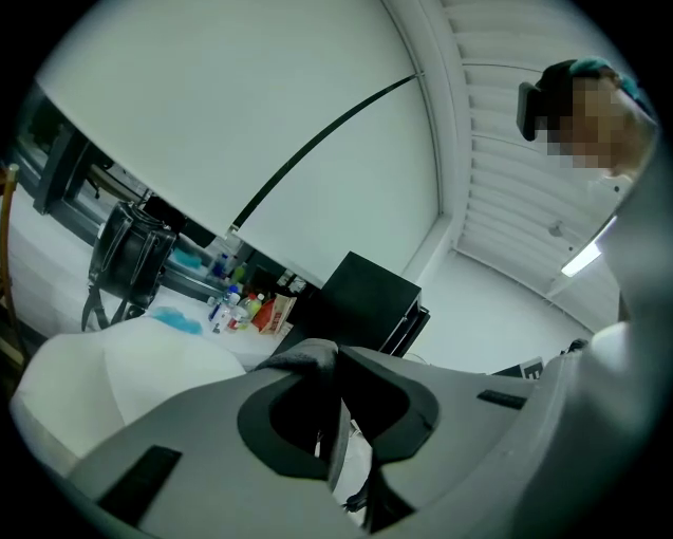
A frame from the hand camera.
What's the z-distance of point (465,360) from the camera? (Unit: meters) 1.892 metres.
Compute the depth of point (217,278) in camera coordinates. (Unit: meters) 0.854 metres.
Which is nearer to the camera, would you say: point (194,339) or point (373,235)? Point (194,339).
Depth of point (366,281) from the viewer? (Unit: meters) 0.610 metres.
